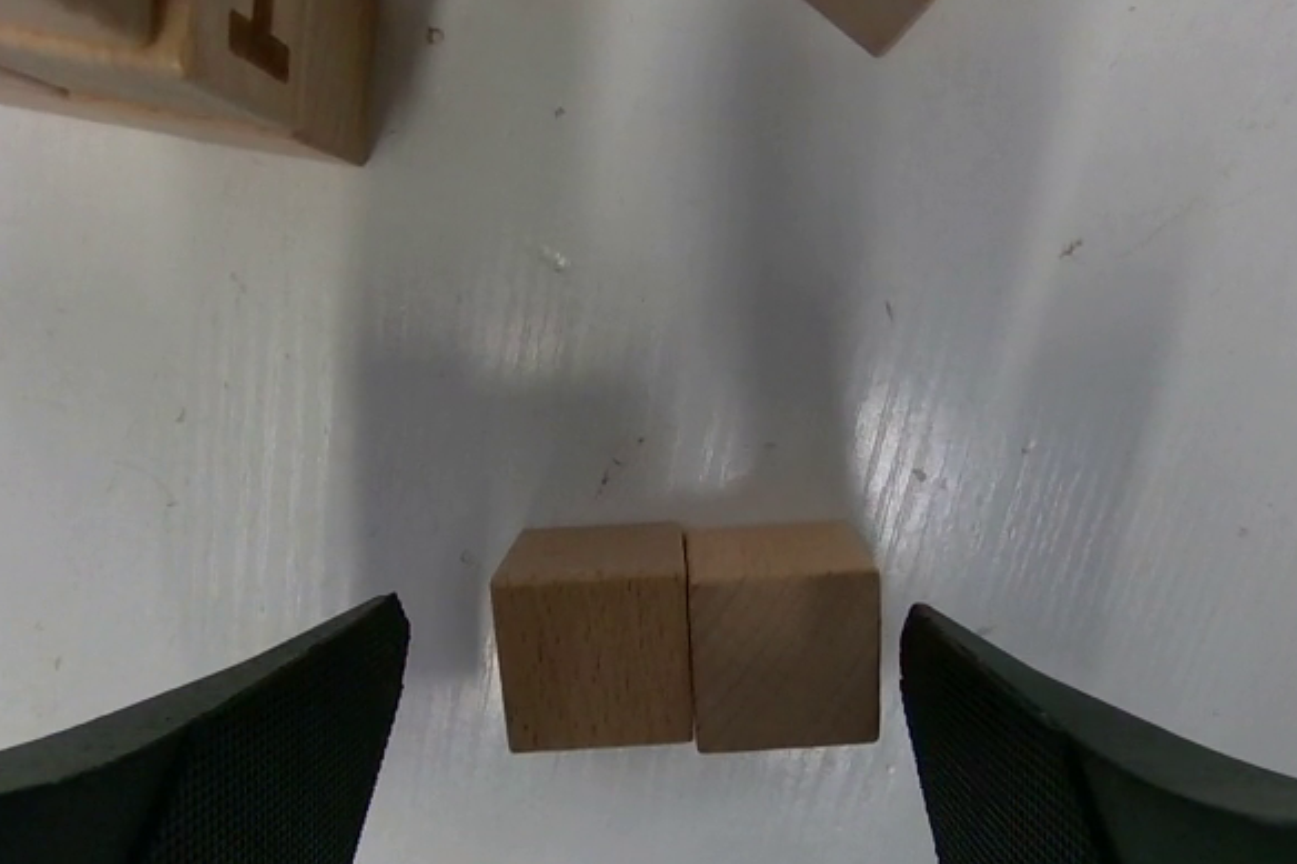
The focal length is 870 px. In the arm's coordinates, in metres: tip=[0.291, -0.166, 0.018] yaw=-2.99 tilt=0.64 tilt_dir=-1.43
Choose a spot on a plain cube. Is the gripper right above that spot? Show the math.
Plain cube: at (782, 605)
Going straight down, the gripper lands at: (648, 619)
Offset right in the picture ≈ 0.022 m
Offset up in the picture ≈ 0.009 m
Picture right, in the arm's axes = (cos(yaw), sin(yaw)) = (cos(-2.99), sin(-2.99)) = (-0.989, -0.151)
Picture up, in the arm's axes = (-sin(yaw), cos(yaw)) = (0.151, -0.989)
Move = offset right × picture right + offset up × picture up = 0.022 × (-0.989, -0.151) + 0.009 × (0.151, -0.989) = (-0.020, -0.012) m
Goal = tip + move = (0.291, -0.166) + (-0.020, -0.012) = (0.271, -0.178) m
Distance to move = √((-0.020)² + (-0.012)²) = 0.023 m
Lined up (within 0.02 m)? 0.023 ≥ 0.02, so no
